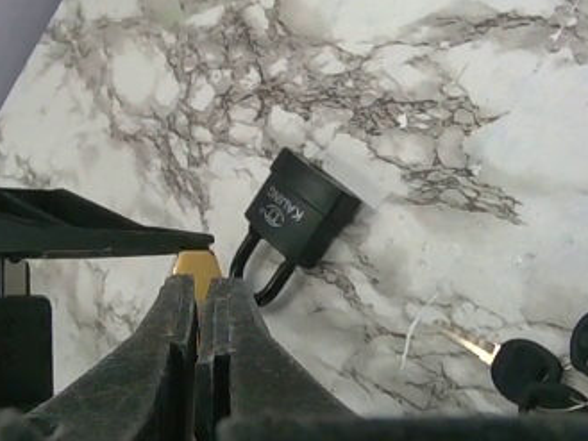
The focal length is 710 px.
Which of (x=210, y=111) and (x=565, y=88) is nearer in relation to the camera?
(x=565, y=88)

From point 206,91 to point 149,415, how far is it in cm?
44.1

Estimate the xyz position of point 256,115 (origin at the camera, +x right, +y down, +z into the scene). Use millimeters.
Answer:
(-25, -69, 460)

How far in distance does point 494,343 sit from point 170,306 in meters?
0.231

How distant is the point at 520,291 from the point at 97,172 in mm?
355

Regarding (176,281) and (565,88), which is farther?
(565,88)

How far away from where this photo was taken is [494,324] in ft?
1.054

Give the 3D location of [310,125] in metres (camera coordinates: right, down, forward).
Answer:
(0.009, -0.058, 0.428)

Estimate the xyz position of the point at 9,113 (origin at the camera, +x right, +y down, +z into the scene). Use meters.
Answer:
(-0.286, -0.108, 0.683)

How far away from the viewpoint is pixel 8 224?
0.623 ft

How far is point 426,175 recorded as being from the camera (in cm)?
36.8

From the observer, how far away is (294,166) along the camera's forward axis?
1.269ft

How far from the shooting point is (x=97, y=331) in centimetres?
48.8

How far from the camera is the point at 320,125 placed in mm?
423

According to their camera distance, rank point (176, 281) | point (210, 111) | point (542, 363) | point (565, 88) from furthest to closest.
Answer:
point (210, 111)
point (565, 88)
point (542, 363)
point (176, 281)

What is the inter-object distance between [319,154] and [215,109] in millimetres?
107

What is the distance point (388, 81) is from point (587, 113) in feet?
0.373

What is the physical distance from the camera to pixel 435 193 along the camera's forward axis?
36.1 cm

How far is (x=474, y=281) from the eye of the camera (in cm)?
33.4

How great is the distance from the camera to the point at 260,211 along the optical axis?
0.396 m

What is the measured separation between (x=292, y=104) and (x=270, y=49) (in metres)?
0.054

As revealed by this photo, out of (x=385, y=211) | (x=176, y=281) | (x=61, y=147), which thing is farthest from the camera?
(x=61, y=147)

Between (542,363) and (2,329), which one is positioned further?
(542,363)
